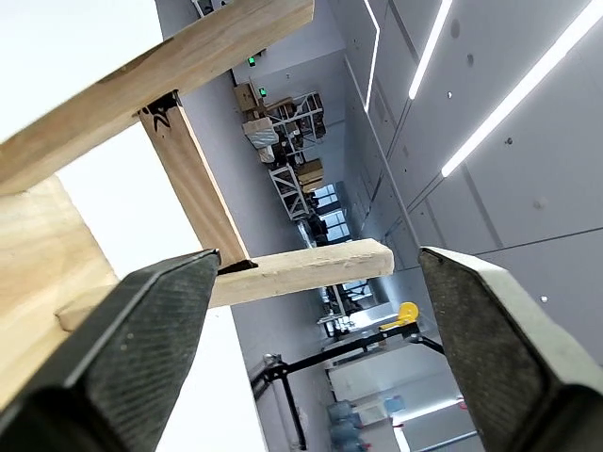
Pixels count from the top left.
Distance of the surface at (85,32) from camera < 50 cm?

yes

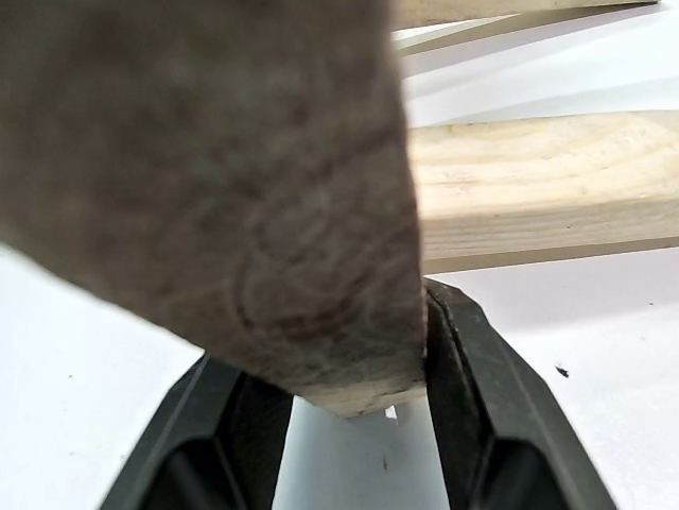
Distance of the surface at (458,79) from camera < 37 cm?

yes

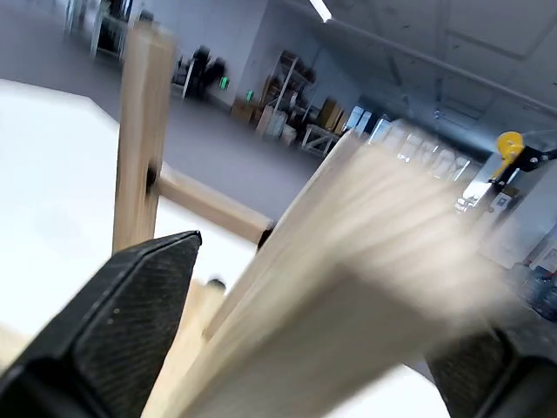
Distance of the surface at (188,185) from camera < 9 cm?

no

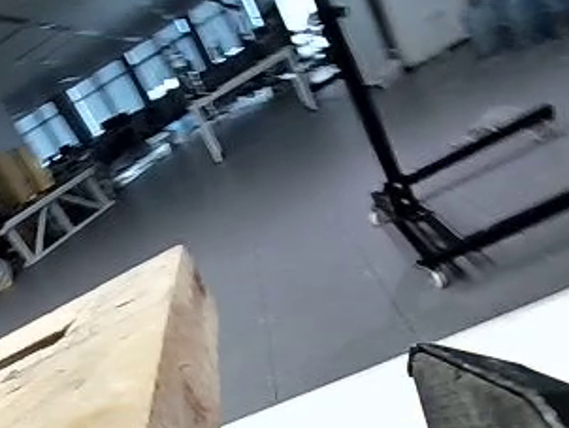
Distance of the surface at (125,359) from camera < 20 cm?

yes

